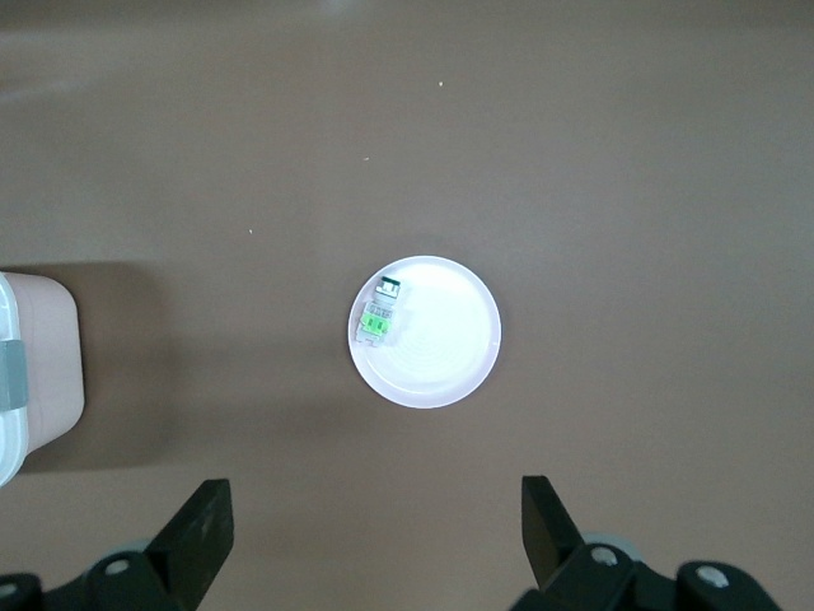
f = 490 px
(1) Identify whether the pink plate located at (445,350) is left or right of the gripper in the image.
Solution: Right.
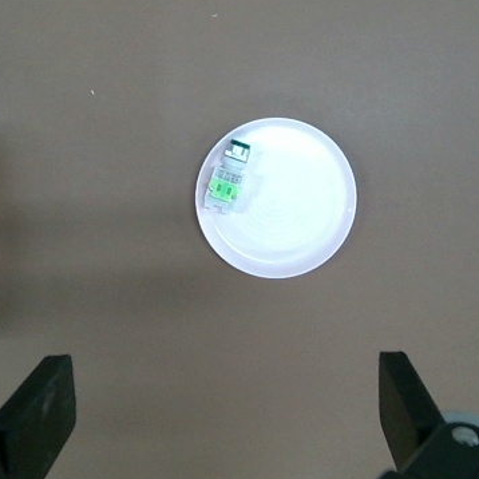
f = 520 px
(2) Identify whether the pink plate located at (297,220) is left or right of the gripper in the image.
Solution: Right.
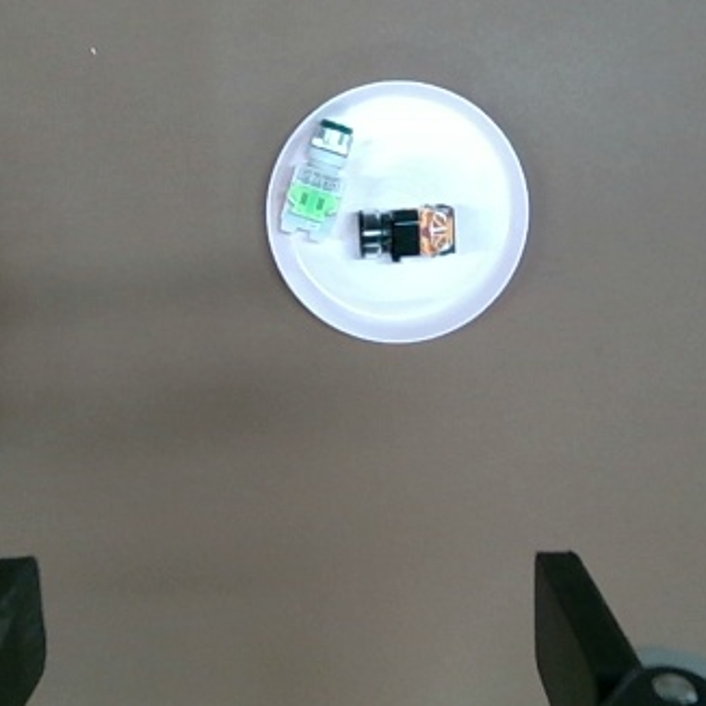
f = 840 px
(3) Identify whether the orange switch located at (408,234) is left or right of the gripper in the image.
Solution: Right.
